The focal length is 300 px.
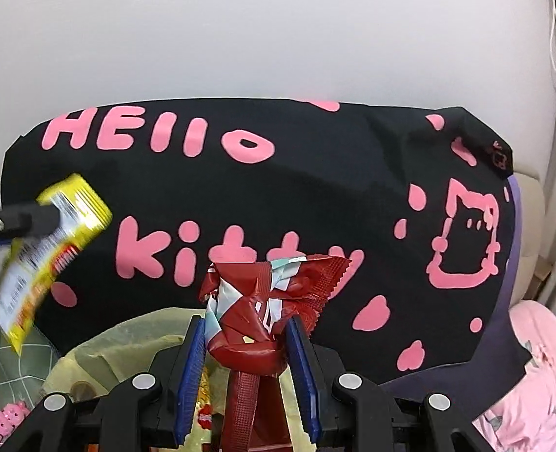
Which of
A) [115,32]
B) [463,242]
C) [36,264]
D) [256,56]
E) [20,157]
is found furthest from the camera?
[463,242]

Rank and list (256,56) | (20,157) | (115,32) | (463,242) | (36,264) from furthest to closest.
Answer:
(463,242), (256,56), (115,32), (20,157), (36,264)

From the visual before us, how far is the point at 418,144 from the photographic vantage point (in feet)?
1.367

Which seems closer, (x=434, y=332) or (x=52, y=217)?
(x=52, y=217)

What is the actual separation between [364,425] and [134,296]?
280 millimetres

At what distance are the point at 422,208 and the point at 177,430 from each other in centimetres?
42.6

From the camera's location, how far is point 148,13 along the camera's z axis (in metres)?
0.291

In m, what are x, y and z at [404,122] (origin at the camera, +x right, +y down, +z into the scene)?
(0.199, -0.161, 0.421)

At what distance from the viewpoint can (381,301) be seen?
1.391 ft

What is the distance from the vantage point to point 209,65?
35.5 centimetres

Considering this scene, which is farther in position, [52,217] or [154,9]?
[154,9]

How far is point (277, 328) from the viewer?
0.114 metres

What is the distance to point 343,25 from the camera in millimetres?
406

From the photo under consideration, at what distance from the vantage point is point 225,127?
323mm

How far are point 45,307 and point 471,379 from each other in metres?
0.814

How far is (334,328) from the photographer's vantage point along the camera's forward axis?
396 millimetres

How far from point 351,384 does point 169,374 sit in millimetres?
53

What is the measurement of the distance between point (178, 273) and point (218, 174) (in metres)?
0.108

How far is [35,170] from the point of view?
0.254 m

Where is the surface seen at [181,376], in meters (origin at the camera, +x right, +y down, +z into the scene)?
(-0.027, 0.042, 0.075)

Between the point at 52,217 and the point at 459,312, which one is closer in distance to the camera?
the point at 52,217

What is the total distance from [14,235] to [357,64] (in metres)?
0.508

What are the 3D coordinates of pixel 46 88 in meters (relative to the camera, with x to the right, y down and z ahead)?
(-0.284, -0.184, 0.269)
